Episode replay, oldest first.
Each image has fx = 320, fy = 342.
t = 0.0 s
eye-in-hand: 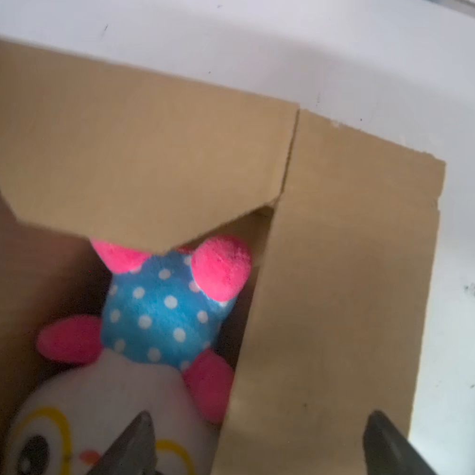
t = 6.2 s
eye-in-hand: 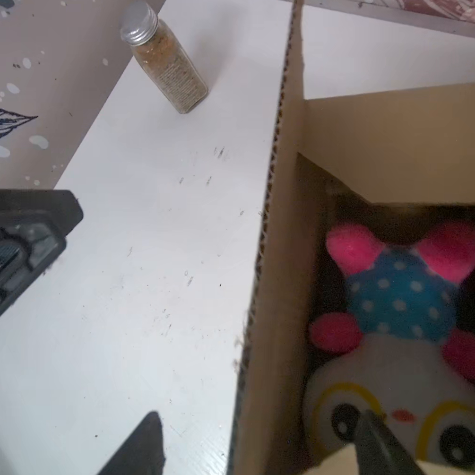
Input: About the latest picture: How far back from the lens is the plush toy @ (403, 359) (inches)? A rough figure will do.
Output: The depth is 8 inches.
